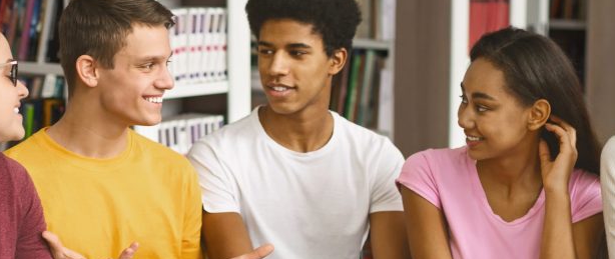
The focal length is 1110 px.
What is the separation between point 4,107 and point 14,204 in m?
0.18

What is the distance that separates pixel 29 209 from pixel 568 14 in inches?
190

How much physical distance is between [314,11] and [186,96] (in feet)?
4.39

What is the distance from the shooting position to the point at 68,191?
201cm

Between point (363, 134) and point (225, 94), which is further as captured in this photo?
point (225, 94)

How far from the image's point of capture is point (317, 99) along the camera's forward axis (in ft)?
7.87

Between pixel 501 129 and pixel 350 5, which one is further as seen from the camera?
pixel 350 5

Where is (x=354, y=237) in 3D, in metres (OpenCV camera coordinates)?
(0.10, 0.24, 2.43)

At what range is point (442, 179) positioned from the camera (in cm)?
222

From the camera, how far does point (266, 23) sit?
2426mm

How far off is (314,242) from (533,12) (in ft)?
10.7

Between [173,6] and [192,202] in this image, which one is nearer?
[192,202]

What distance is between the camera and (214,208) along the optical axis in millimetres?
2269

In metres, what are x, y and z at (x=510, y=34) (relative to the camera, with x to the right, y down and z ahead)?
(0.41, -0.19, 2.23)

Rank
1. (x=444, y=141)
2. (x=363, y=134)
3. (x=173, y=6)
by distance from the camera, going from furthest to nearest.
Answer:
(x=444, y=141) > (x=173, y=6) > (x=363, y=134)

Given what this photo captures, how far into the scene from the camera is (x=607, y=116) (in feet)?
19.2

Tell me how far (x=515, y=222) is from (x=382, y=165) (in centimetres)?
37

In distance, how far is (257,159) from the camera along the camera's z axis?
2384mm

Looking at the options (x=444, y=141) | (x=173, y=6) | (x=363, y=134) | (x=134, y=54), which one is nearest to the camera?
(x=134, y=54)

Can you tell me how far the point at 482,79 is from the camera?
86.1 inches

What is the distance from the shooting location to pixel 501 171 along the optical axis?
7.33 ft

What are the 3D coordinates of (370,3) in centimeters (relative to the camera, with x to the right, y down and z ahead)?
(27, -55, 487)

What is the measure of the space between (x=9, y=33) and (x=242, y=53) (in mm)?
924
